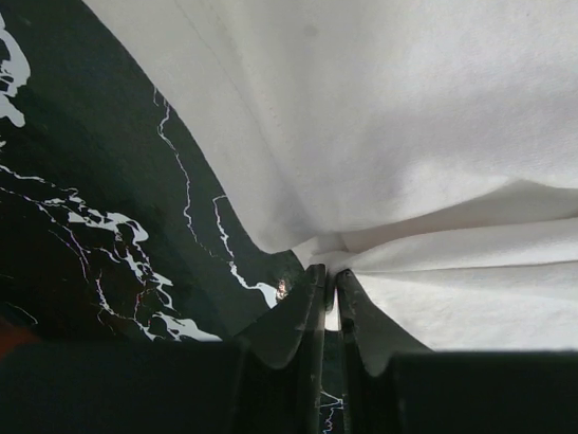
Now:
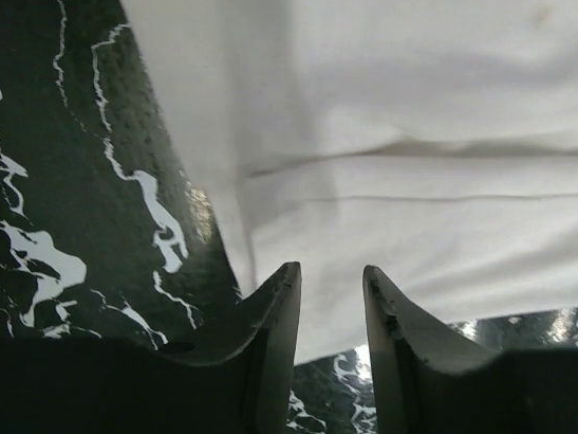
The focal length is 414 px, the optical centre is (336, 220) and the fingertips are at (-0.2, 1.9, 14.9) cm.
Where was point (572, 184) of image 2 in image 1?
out of view
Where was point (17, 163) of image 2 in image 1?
[164, 277]
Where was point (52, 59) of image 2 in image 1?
[182, 210]
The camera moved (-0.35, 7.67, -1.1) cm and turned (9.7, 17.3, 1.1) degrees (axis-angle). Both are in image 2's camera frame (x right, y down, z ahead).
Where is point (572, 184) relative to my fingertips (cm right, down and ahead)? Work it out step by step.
Match in image 1: out of view, so can't triangulate
Depth ≈ 20.1 cm
Right of the camera ≈ 11.6 cm
Down from the camera ≈ -1.8 cm
Offset = (right, down, depth) - fingertips = (11.6, -1.8, 20.1) - (-0.2, 1.9, 14.9) = (11.8, -3.7, 5.2) cm
Is that point where the fingertips would close? no
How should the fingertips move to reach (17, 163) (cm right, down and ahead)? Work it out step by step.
Match in image 1: (164, 277)
Lens distortion: small
Without the rotation = (164, 277) rotated by (-9.7, -17.3, -1.1) degrees = (-21, 377)
Disparity in y = 377 - 163 = 214 px
Pixels from centre = 377 - 220 = 157 px
Depth = (focal length × move down - pixels from centre × move ahead) / disparity = (414 × 7.67 - 157 × (-1.1)) / 214 = (3175.38 - (-172.7)) / 214 = 3348.08 / 214 = 15.6 cm
Right of the camera ≈ -12.2 cm
Down from the camera ≈ -2.2 cm
Offset = (right, down, depth) - fingertips = (-12.2, -2.2, 15.6) - (-0.2, 1.9, 14.9) = (-12.0, -4.1, 0.7) cm
Is that point where the fingertips would close? no
